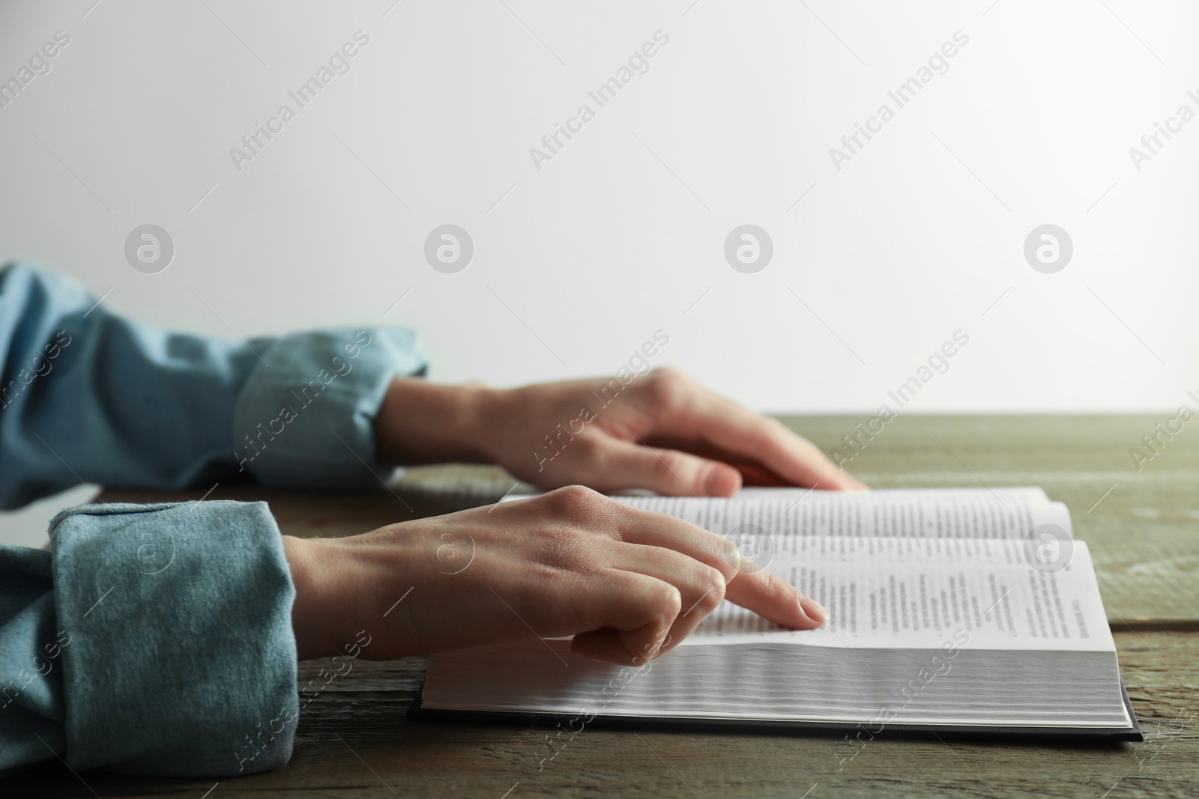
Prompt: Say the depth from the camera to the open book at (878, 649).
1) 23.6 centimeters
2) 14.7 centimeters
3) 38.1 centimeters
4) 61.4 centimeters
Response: 3)

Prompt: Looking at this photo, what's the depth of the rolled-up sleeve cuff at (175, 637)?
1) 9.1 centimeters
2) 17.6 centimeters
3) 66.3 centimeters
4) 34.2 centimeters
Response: 4)

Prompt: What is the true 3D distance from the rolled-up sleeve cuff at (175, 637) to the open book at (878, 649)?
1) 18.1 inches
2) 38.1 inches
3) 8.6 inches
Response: 3)

